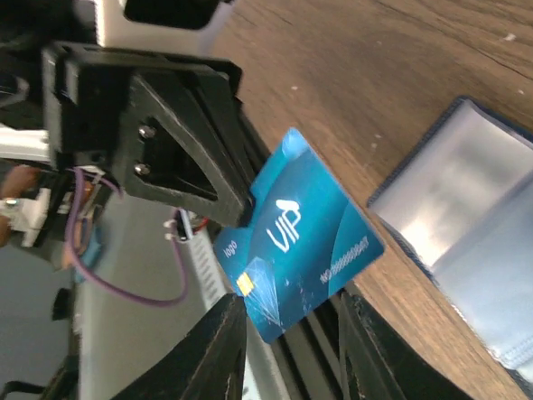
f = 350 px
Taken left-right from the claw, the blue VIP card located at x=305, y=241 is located 5 mm to the right.
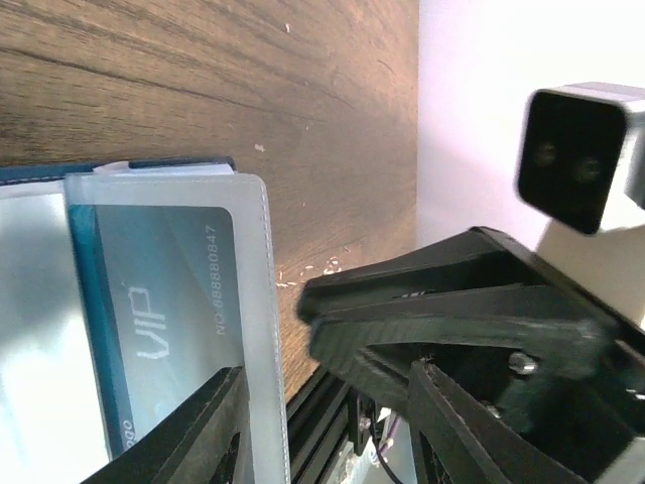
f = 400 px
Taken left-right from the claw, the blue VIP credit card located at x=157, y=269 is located 43 mm to the left.
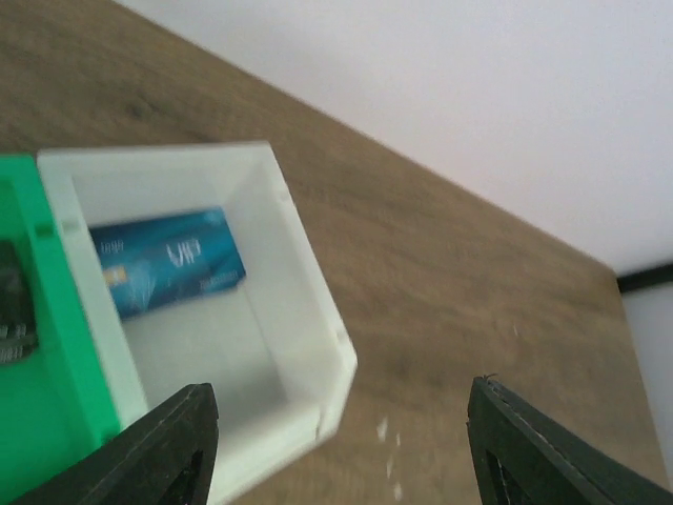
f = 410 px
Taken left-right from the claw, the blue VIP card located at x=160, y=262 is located 110 mm to the left.
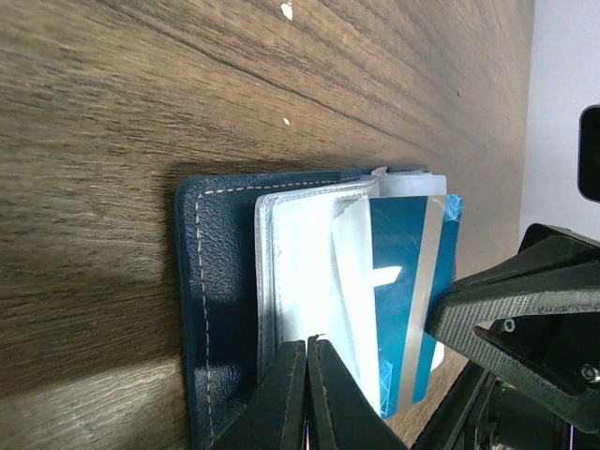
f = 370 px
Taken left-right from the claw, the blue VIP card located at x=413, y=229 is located 35 mm to the right.
